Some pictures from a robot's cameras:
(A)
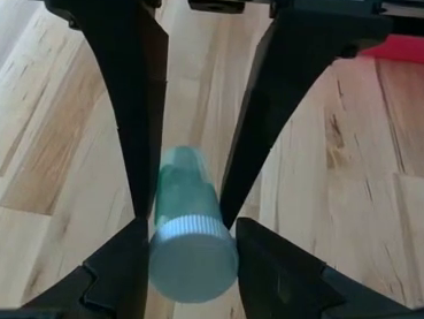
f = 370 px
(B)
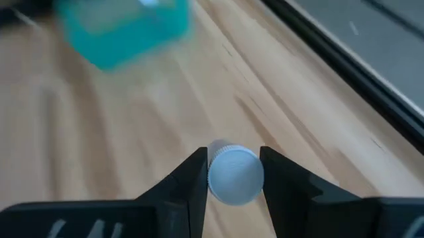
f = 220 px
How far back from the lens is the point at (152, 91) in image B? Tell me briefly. Roughly 306 mm from the viewpoint.
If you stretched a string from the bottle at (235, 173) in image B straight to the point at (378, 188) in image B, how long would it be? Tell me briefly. Around 205 mm.
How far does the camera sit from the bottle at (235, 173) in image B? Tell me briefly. Looks like 90 mm.
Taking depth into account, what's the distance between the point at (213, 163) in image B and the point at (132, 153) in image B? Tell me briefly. Close to 206 mm.
